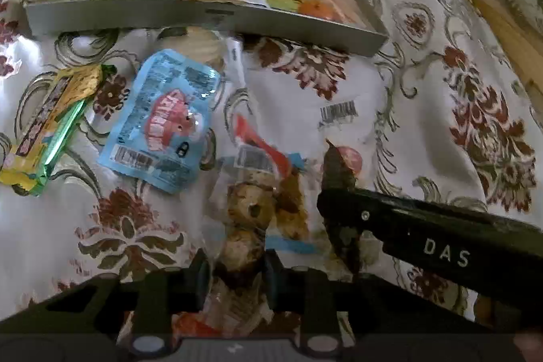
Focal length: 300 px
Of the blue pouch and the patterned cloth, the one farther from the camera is the patterned cloth.
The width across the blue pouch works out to 5.8 centimetres.
